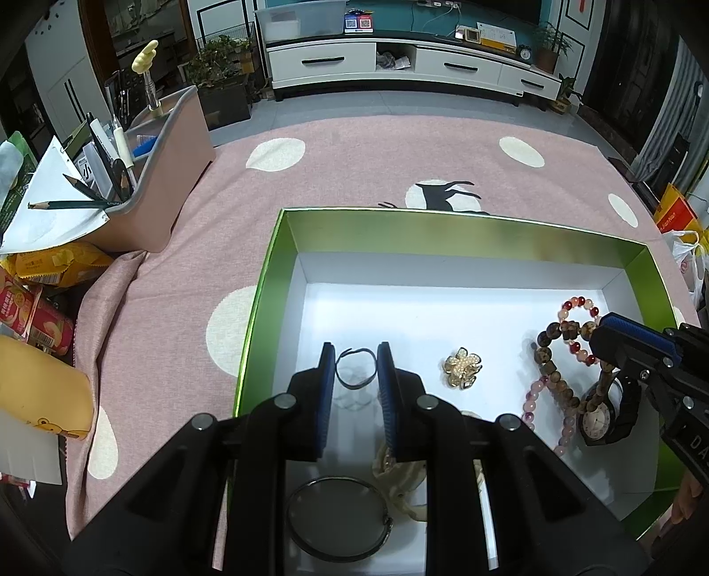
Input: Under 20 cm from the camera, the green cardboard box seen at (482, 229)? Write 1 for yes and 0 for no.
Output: 1
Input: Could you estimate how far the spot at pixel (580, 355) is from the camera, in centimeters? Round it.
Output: ~15 cm
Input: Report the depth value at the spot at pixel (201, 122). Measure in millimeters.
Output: ~241 mm
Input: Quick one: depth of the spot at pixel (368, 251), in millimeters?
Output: ~153 mm
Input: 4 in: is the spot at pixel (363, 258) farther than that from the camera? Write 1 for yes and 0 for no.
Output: 1
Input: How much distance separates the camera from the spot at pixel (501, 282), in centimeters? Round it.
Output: ~17 cm
